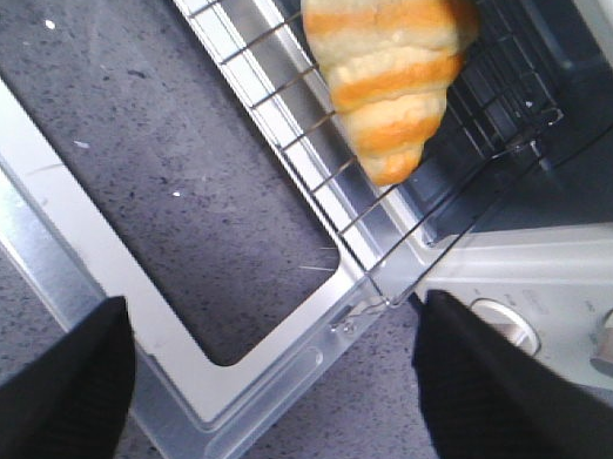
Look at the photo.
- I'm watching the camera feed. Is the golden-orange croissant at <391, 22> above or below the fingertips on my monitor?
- The golden-orange croissant at <391, 22> appears above the fingertips in the image.
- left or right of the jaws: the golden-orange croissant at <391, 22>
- Looks like right.
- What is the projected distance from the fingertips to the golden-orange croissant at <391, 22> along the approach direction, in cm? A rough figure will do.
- Estimated 14 cm.
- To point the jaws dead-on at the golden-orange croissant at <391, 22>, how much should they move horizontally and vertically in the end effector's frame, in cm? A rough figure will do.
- The gripper should go 4 cm to the right and 5 cm up.
